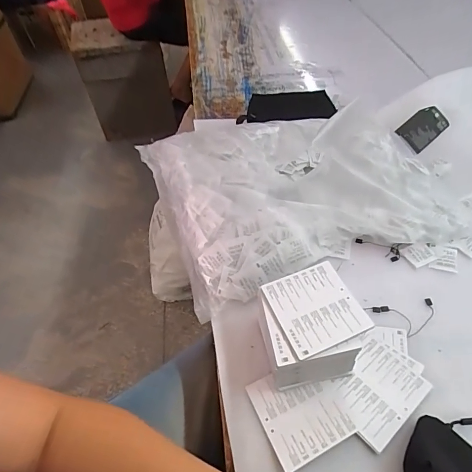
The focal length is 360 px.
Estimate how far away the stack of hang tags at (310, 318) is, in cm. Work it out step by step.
Edge pixels: (304, 268), (332, 379)
Physical span ≈ 13.4 cm
Span in pixels = sqrt((332 - 304)^2 + (379 - 268)^2) = 114 px
Distance = focal length * physical span / span in pixels = 360 * 13.4 / 114 = 42.3 cm
